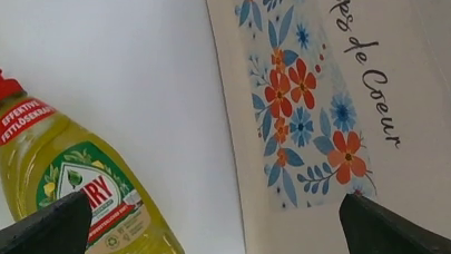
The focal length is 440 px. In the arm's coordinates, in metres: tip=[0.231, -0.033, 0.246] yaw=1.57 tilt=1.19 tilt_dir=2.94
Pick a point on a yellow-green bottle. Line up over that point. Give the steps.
Yellow-green bottle: pixel (114, 208)
Where the gripper would land: (103, 237)
Offset right in the image ≈ 0.006 m
Offset up in the image ≈ 0.021 m
Image right, in the arm's axes = (cos(yaw), sin(yaw)) = (cos(1.57), sin(1.57)) = (0.001, 1.000)
Image up, in the arm's axes = (-sin(yaw), cos(yaw)) = (-1.000, 0.001)
Move = offset right * image right + offset up * image up = 0.006 * (0.001, 1.000) + 0.021 * (-1.000, 0.001) = (-0.021, 0.006) m
Target = tip + move = (0.231, -0.033) + (-0.021, 0.006) = (0.210, -0.027) m
Length of the move = sqrt((-0.021)^2 + 0.006^2) = 0.022 m
Lined up before moving (within 0.02 m)? 0.022 >= 0.02, so no
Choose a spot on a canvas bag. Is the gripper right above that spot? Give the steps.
Canvas bag: pixel (356, 90)
Where the gripper would land: (103, 237)
Offset right in the image ≈ 0.141 m
Offset up in the image ≈ 0.099 m
Image right, in the arm's axes = (cos(yaw), sin(yaw)) = (cos(1.57), sin(1.57)) = (0.001, 1.000)
Image up, in the arm's axes = (-sin(yaw), cos(yaw)) = (-1.000, 0.001)
Move = offset right * image right + offset up * image up = 0.141 * (0.001, 1.000) + 0.099 * (-1.000, 0.001) = (-0.099, 0.141) m
Target = tip + move = (0.231, -0.033) + (-0.099, 0.141) = (0.132, 0.108) m
Length of the move = sqrt((-0.099)^2 + 0.141^2) = 0.172 m
Lined up (within 0.02 m)? 0.172 >= 0.02, so no
